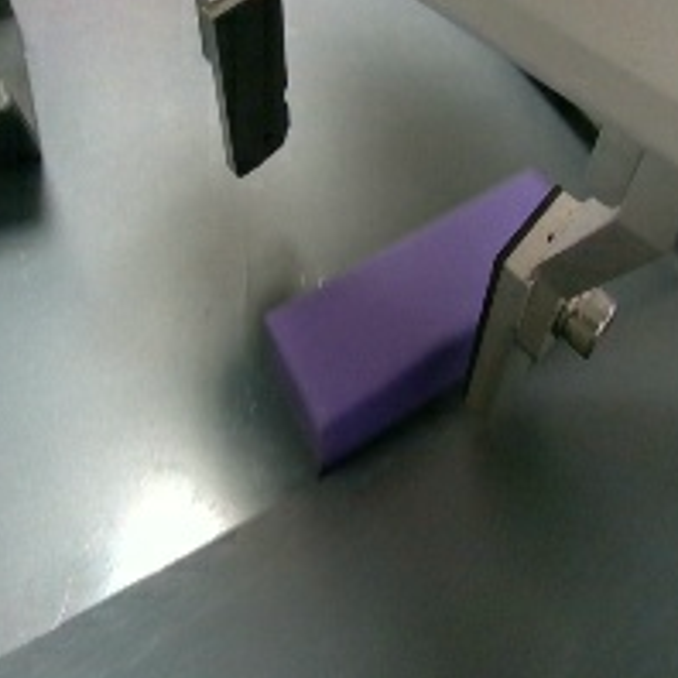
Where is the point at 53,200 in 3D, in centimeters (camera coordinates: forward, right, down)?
(19.7, -10.6, -3.9)

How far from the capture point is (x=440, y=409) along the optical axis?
0.492 feet

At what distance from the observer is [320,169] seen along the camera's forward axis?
8.26 inches

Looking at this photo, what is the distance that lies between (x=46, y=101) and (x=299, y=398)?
0.166 m

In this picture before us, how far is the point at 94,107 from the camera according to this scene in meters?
0.223

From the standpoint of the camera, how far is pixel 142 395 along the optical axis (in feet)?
0.522

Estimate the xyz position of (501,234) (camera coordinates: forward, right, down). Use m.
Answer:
(0.166, 0.050, -0.024)

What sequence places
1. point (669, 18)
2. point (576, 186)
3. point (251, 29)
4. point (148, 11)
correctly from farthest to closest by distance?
point (148, 11)
point (576, 186)
point (251, 29)
point (669, 18)

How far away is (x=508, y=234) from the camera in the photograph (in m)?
0.165

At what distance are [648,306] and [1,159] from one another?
0.226 meters

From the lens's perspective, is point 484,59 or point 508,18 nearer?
point 508,18

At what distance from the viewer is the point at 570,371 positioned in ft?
0.470

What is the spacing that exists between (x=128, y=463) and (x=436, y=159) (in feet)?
0.469

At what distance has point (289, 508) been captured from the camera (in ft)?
0.408

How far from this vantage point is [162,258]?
7.28 inches

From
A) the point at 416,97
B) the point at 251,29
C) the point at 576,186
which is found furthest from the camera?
the point at 416,97

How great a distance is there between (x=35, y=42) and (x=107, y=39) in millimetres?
32

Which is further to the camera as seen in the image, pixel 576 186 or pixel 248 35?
pixel 576 186

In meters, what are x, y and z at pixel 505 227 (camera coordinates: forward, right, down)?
(0.167, 0.052, -0.026)

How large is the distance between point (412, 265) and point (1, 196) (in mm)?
154

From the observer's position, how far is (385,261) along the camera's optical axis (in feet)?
0.526

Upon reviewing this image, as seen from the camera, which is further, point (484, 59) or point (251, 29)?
point (484, 59)
